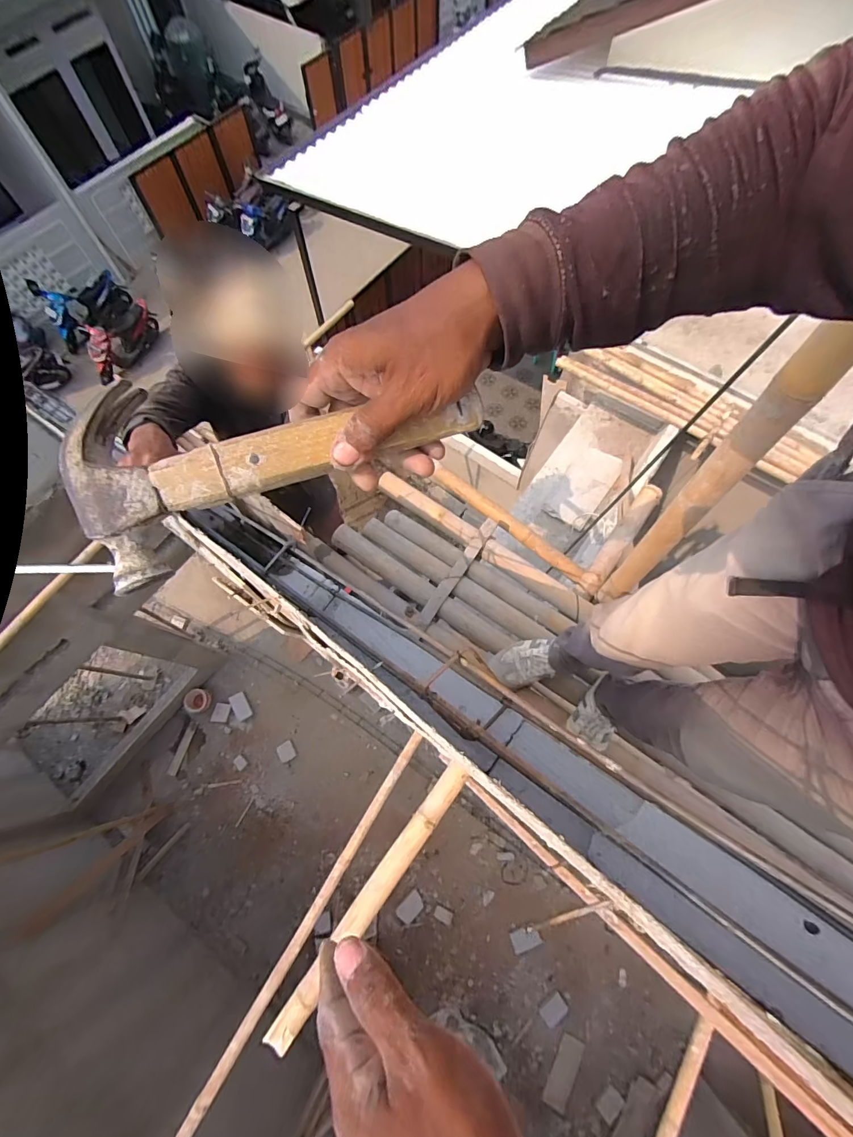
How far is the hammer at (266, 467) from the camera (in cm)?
27.3
